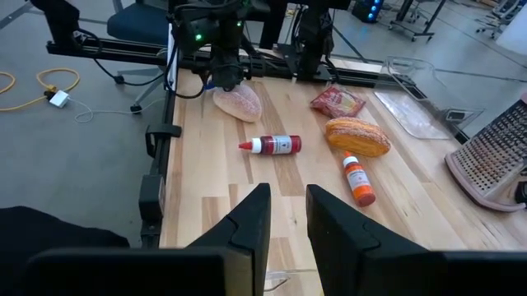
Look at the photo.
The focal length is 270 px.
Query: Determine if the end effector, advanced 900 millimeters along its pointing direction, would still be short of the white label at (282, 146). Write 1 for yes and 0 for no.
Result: 0
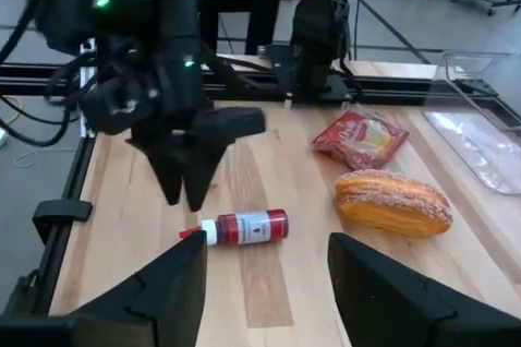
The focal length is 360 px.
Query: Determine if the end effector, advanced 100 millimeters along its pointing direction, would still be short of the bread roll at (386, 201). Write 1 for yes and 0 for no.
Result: 1
